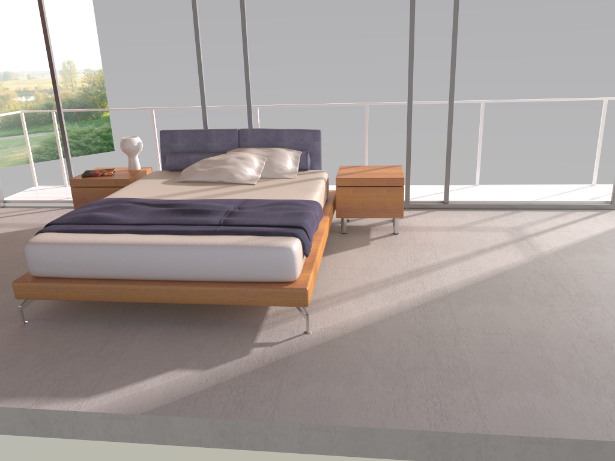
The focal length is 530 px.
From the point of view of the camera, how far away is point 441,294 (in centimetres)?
381

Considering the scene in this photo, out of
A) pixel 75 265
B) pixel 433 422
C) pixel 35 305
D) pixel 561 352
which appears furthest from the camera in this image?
pixel 35 305

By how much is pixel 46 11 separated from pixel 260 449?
77.7ft

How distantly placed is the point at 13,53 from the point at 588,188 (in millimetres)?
21953

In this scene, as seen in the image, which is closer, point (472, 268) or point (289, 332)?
point (289, 332)

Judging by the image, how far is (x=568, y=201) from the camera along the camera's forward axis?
5704 mm

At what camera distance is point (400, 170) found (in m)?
5.15

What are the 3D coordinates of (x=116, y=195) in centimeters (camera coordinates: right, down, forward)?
(-163, -29, 453)

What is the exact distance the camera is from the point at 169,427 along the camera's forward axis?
2636 mm

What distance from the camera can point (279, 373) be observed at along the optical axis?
2.94 meters

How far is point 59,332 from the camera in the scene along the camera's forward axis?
3454 millimetres

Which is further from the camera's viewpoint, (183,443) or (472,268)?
(472,268)

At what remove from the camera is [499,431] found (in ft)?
7.98

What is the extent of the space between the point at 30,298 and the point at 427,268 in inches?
114

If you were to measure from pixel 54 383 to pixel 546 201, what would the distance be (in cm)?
499

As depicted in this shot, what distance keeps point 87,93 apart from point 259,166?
21113mm

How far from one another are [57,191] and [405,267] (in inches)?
192

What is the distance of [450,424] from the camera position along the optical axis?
2487 mm

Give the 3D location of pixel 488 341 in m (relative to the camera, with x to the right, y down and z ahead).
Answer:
(1.08, 0.66, 3.18)

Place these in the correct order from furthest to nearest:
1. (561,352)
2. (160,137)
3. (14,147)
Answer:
(14,147) > (160,137) > (561,352)

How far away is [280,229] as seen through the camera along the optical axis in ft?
11.4

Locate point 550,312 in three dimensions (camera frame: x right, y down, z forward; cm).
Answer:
(160, 54, 350)
